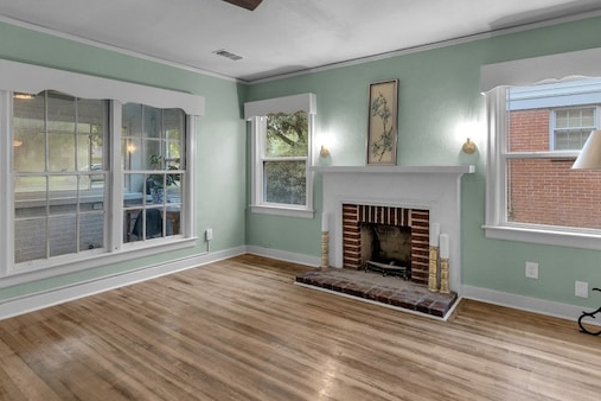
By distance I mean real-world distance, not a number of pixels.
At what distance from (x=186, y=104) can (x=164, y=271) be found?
204 centimetres

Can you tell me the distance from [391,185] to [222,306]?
2.19 meters

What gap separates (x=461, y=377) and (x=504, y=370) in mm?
324

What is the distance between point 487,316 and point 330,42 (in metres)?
2.97

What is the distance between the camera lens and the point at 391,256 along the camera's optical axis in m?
4.49

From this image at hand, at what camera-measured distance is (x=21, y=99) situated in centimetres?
315

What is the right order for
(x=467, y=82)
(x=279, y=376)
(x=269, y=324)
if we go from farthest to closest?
1. (x=467, y=82)
2. (x=269, y=324)
3. (x=279, y=376)

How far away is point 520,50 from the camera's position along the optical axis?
11.0 ft

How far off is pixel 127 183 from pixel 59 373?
7.18 feet

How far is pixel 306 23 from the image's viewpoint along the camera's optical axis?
319 centimetres

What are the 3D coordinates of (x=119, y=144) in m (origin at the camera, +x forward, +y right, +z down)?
(3.79, -1.95, -0.61)

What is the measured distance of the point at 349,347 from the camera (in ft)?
9.07

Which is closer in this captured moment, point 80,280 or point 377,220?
point 80,280

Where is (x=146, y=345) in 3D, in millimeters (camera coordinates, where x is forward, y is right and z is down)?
(2681, -1134, 1060)

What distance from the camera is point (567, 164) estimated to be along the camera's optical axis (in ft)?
11.0

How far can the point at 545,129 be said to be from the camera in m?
3.41

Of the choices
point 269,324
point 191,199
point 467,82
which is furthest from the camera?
point 191,199

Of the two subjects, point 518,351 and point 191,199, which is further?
point 191,199

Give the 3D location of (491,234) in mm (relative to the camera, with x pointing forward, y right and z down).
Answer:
(3631, 1808, 313)

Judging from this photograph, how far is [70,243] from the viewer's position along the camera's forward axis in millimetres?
3618

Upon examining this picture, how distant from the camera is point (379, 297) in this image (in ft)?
11.8

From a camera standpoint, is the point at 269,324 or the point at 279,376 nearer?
the point at 279,376

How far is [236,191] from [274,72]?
176 centimetres
